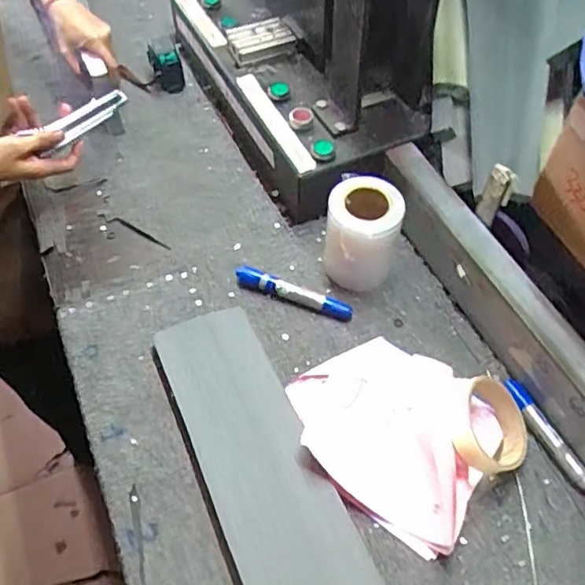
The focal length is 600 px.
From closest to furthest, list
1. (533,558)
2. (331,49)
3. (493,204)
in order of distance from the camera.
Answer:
(533,558), (493,204), (331,49)

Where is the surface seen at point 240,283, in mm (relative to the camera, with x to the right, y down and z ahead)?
(-58, -10, 663)

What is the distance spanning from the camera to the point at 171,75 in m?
0.799

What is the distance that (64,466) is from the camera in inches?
56.08

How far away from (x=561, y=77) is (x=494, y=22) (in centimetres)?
9.9

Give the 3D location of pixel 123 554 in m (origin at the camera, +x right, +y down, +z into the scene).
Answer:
(-0.144, 0.224, 0.512)

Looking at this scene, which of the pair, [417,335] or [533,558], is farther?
[417,335]

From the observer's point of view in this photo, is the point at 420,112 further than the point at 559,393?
Yes

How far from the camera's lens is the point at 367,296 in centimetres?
66.5

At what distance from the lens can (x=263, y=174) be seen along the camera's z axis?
740 mm

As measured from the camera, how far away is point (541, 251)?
0.626 m

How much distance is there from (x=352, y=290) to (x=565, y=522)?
0.305 m

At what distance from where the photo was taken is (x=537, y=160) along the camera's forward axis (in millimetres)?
637

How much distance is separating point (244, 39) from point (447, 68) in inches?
9.99

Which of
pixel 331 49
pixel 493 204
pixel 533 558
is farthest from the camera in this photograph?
pixel 331 49

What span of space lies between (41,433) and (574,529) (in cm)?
134.1

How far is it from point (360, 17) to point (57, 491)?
1255 millimetres

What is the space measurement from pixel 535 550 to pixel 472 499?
0.064 meters

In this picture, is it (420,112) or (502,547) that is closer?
(502,547)

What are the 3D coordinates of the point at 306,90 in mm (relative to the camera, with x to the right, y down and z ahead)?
(17, -244, 721)

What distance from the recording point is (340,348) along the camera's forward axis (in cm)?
62.8

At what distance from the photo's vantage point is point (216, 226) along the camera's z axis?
71.2 centimetres

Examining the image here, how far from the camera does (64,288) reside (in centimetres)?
66.4
